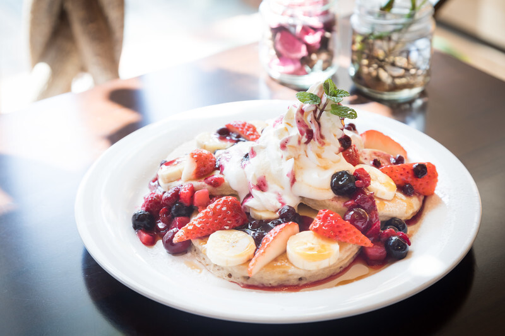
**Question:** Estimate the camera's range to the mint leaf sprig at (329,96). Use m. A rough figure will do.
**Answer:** about 0.51 metres

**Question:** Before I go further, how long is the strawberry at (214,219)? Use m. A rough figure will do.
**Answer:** about 0.05 metres

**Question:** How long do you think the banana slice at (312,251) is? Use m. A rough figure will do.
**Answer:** about 0.03 metres

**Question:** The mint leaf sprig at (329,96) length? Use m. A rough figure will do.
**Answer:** about 0.04 metres

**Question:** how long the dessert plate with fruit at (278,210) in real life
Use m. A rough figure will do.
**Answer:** about 0.26 metres

